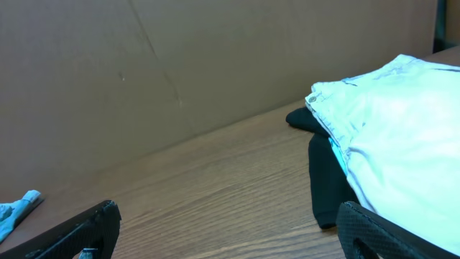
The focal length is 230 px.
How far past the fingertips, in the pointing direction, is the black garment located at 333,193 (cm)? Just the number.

16.9

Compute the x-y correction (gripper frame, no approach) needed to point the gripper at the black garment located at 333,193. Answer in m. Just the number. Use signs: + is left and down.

(-0.136, 0.131)

